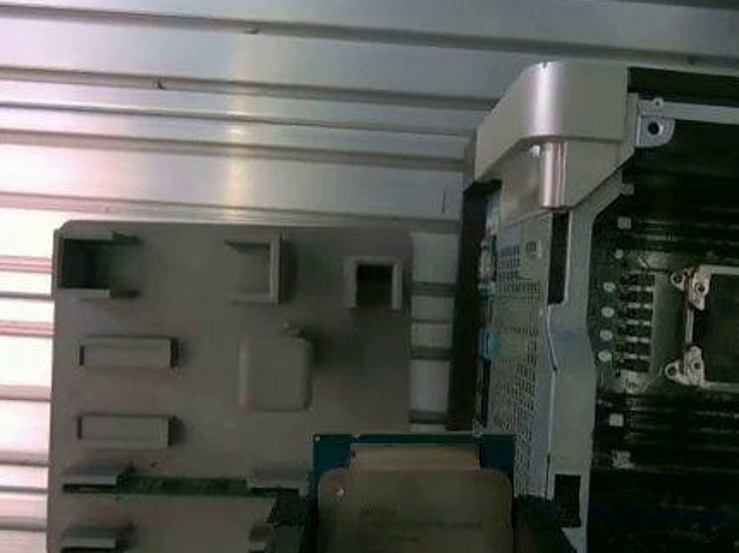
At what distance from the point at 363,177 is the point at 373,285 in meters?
0.073

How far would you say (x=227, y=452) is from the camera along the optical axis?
41.6 centimetres

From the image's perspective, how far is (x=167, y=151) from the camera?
42.5cm

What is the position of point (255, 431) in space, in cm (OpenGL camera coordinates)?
(-6.9, -9.5, -41.6)

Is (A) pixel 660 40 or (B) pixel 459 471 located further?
(A) pixel 660 40

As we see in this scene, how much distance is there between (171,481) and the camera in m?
0.411

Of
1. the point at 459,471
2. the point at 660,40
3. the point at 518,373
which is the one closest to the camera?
the point at 459,471

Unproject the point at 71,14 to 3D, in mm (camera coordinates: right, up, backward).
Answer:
(-189, 166, -426)

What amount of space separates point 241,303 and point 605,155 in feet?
0.776

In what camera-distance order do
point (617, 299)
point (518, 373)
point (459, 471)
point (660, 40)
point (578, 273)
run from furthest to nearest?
point (660, 40), point (617, 299), point (518, 373), point (578, 273), point (459, 471)

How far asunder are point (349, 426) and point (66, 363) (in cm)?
17.6

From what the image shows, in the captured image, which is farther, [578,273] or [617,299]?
[617,299]

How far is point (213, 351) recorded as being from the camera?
0.416 m

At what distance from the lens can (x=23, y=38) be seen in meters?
0.424

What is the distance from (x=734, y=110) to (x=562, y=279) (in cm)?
9.4

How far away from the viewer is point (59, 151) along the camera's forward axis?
42.2 cm

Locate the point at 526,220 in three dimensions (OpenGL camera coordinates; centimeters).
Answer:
(7.3, 2.6, -31.5)

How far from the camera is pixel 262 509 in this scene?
41.5 cm

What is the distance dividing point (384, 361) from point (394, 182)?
0.366 ft

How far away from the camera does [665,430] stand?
409 millimetres

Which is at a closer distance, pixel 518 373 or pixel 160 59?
pixel 518 373

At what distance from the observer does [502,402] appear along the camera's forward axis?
341mm

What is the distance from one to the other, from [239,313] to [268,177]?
0.086 m
